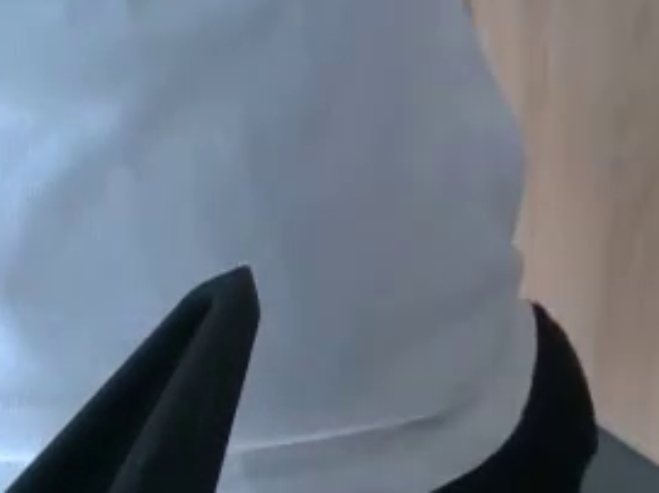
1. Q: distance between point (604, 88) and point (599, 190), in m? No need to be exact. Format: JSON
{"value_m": 0.12}
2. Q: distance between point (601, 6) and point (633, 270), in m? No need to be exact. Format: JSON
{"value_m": 0.29}
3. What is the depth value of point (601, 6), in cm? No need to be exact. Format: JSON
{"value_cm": 67}
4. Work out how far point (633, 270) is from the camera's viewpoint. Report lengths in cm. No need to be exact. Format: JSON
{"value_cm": 82}
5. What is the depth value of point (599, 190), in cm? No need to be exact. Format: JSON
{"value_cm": 80}
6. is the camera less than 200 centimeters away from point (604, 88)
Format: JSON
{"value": true}
